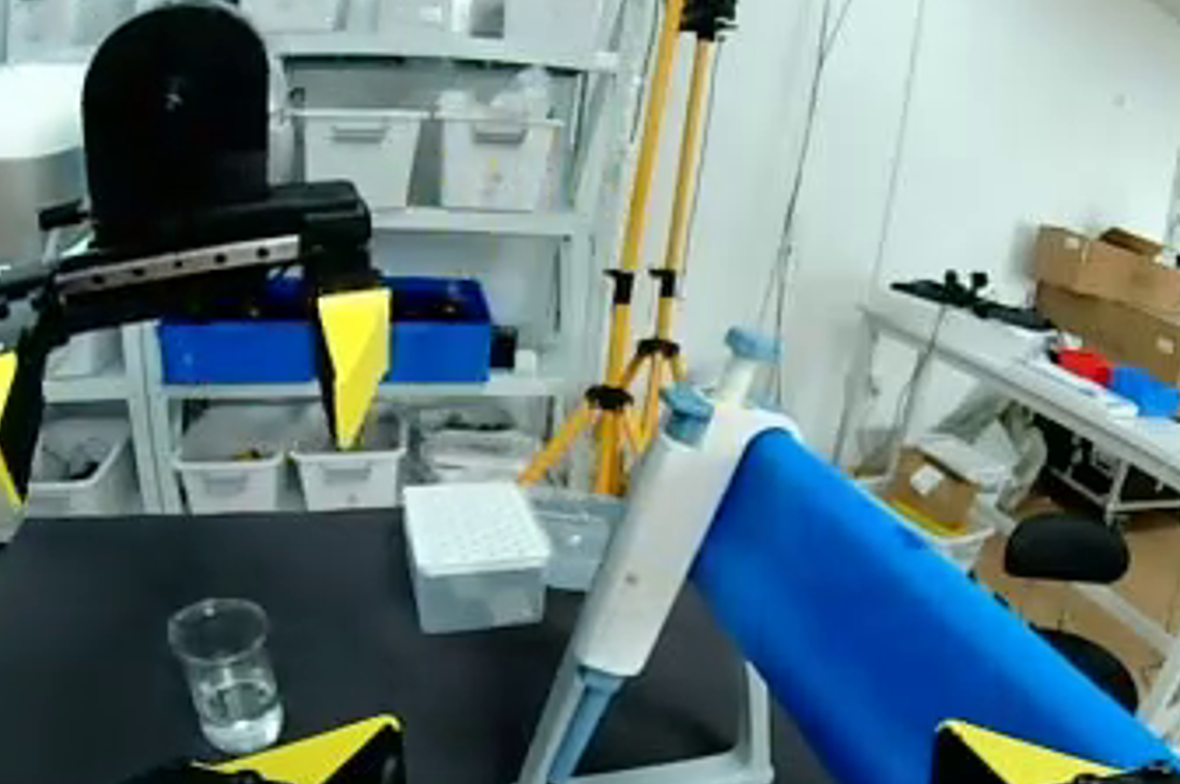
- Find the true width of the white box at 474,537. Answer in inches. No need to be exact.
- Approx. 4 in
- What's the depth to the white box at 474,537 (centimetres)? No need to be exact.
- Approx. 57 cm
